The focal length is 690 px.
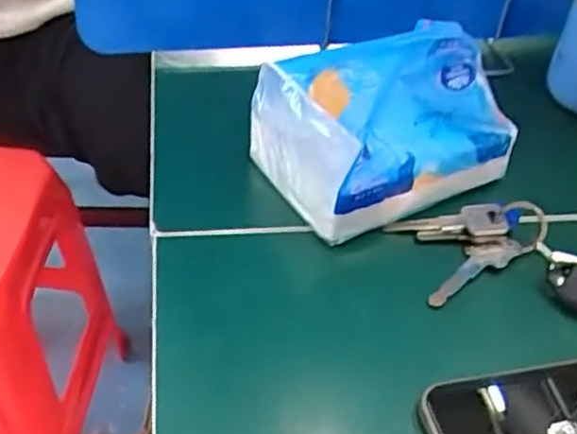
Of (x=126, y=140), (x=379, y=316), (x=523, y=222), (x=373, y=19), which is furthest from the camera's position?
(x=126, y=140)

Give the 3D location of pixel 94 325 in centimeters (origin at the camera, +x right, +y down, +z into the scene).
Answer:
(-30.5, 17.1, 106.7)

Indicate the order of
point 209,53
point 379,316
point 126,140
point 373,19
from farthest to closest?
point 126,140
point 373,19
point 209,53
point 379,316

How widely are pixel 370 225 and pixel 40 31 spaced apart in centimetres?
59.3

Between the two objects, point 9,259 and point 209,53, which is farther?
point 9,259

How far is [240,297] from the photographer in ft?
1.245

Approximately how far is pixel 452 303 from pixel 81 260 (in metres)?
0.791

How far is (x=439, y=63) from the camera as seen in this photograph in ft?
1.352

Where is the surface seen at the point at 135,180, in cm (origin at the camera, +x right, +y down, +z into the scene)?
(-20.9, -5.0, 93.3)

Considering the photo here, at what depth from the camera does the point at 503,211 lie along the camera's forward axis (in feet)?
1.353

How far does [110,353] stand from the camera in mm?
1134

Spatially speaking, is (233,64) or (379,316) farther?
(233,64)

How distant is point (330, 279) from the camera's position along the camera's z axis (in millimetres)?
392

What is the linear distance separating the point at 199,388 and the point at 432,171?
18.3cm

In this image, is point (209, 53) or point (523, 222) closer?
point (523, 222)

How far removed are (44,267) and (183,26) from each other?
68.4 centimetres

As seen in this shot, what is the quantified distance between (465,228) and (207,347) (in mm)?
169

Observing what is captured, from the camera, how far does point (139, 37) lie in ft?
1.710

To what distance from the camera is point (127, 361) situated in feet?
3.764

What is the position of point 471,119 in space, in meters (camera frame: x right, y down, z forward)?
(0.108, -0.057, 0.418)

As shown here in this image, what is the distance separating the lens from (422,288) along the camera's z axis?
387 millimetres

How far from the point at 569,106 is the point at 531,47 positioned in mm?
72

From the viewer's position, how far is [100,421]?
3.494 ft
